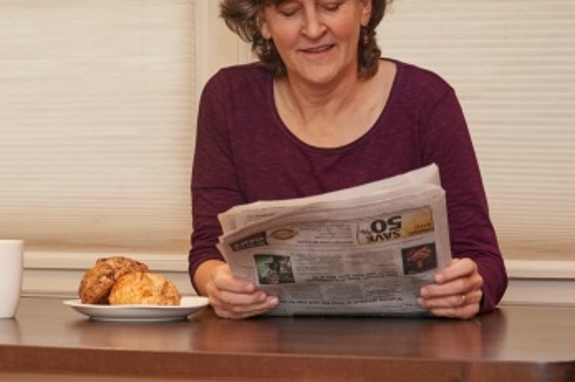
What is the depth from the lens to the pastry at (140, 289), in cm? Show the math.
Opposite edges: (109, 294), (180, 295)
Real span across the line of sight ≈ 9.6 cm
Span in pixels = √((180 − 109)² + (295 − 294)²) = 71 px
Focal length ≈ 1560 px
Depth = focal length × real span ÷ span in pixels = 1560 × 9.6 ÷ 71 = 210.9 cm
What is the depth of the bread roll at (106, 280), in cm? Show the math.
Opposite edges: (80, 302), (133, 259)
Real span across the line of sight ≈ 9.3 cm
Span in pixels = √((133 − 80)² + (302 − 259)²) = 68 px
Depth = focal length × real span ÷ span in pixels = 1560 × 9.3 ÷ 68 = 213.4 cm
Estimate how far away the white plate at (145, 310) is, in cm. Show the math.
Opposite edges: (67, 306), (208, 301)
Real span across the line of sight ≈ 18.8 cm
Span in pixels = √((208 − 67)² + (306 − 301)²) = 141 px
Depth = focal length × real span ÷ span in pixels = 1560 × 18.8 ÷ 141 = 208.0 cm
